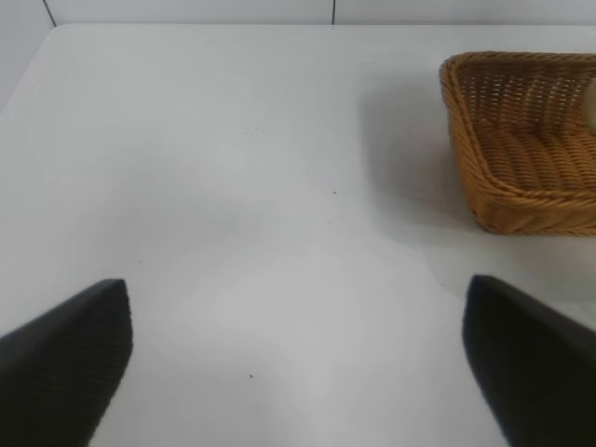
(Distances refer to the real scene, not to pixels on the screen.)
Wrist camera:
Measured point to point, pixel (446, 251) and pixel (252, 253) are 7.0 inches apart.
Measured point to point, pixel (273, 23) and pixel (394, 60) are 7.0 inches apart.
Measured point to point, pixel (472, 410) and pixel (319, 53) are 17.9 inches apart.
